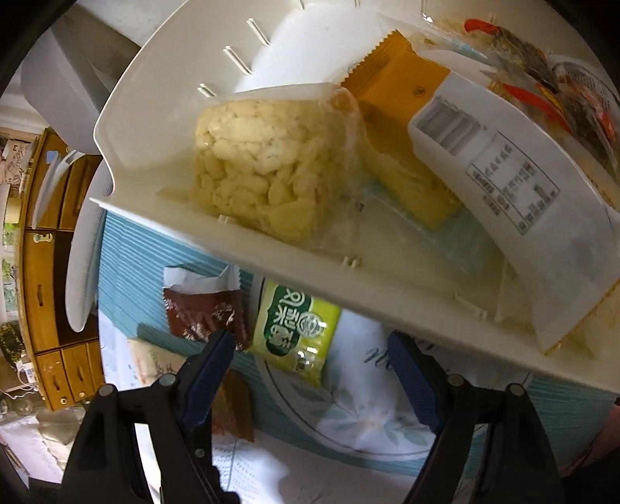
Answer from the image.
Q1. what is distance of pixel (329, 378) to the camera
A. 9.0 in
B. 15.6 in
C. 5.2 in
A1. C. 5.2 in

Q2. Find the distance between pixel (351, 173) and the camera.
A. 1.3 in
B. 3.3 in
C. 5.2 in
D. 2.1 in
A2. B. 3.3 in

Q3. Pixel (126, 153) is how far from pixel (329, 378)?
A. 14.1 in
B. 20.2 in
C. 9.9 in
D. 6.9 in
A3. D. 6.9 in

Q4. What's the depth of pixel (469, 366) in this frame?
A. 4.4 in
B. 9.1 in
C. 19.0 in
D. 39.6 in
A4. A. 4.4 in

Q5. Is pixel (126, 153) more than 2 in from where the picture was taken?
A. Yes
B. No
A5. A. Yes

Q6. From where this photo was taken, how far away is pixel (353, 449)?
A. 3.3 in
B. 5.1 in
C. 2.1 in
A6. B. 5.1 in

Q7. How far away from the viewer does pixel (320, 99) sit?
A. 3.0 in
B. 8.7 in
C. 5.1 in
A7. A. 3.0 in

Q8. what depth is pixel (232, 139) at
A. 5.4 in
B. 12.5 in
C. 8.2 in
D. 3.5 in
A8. D. 3.5 in

